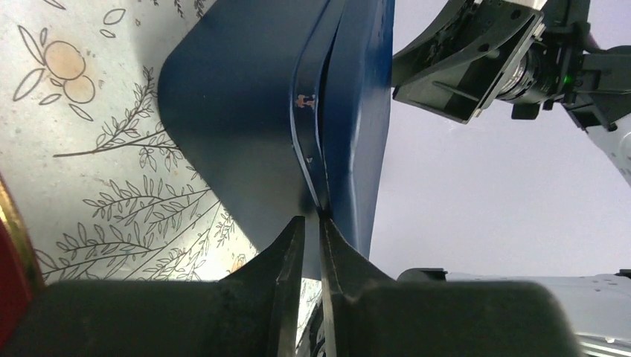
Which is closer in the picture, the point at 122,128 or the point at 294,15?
the point at 122,128

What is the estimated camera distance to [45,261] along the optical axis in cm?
8.4

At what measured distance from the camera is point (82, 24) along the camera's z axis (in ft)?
0.284

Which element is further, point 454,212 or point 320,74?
point 454,212

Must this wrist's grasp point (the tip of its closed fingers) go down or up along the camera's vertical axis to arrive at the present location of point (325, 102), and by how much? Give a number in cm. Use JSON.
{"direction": "up", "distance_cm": 4.6}

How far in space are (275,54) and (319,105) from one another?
0.083 feet

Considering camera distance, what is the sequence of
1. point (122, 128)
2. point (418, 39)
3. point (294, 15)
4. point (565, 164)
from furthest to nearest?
point (565, 164) → point (418, 39) → point (294, 15) → point (122, 128)

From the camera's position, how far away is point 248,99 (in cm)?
10.9

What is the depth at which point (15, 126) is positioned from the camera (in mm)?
75

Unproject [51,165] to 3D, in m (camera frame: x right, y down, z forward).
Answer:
(-0.070, -0.004, 0.083)

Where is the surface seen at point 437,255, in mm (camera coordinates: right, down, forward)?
(271, 167, 722)

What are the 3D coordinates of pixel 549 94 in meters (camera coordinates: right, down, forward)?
(0.244, -0.091, 0.332)

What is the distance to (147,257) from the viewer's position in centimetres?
11.8

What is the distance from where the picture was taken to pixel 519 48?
25.1cm

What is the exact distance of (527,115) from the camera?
360 mm

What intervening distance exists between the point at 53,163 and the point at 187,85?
0.155ft

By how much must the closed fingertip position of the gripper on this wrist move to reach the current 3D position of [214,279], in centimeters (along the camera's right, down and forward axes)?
(-5.0, 3.1, 1.3)

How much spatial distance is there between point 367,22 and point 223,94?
64 mm

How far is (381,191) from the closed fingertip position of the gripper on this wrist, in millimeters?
577

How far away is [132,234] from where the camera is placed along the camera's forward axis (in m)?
0.111

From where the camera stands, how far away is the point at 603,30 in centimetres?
49.8

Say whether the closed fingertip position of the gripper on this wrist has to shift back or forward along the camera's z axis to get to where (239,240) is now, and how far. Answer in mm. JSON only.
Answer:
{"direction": "forward", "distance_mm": 35}

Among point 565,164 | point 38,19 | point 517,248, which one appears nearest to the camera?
point 38,19

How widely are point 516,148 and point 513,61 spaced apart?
403 mm

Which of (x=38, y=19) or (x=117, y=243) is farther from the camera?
(x=117, y=243)

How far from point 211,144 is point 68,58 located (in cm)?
4.9

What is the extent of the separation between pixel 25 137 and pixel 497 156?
67.9cm
